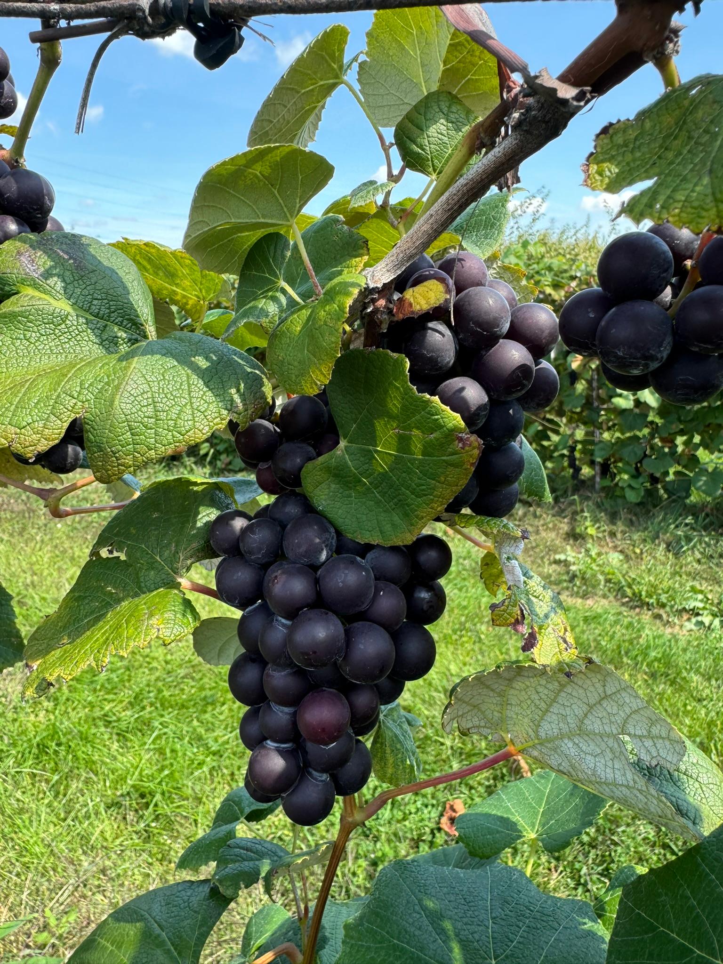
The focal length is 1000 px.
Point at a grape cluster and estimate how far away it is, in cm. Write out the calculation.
Location: (481, 367)
Edges: (454, 253), (512, 508)
Apparent size = √((512 - 454)² + (508 - 253)²) = 262 px
Physical size ≈ 9.1 cm
Distance from the camera = focal length × physical size / apparent size = 1000 × 9.1 / 262 = 34.7 cm
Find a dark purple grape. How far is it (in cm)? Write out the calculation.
Location: (366, 653)
Edges: (363, 681), (371, 623)
Apparent size = √((371 - 363)² + (681 - 623)²) = 59 px
Physical size ≈ 2.1 cm
Distance from the camera = focal length × physical size / apparent size = 1000 × 2.1 / 59 = 35.6 cm
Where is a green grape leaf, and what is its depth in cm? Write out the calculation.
Location: (130, 582)
Edges: (34, 694), (215, 482)
Apparent size = √((215 - 34)² + (694 - 482)²) = 279 px
Physical size ≈ 10.9 cm
Distance from the camera = focal length × physical size / apparent size = 1000 × 10.9 / 279 = 39.1 cm
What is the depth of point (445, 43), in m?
0.385
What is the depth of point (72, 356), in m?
0.346
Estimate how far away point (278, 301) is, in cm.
38.1
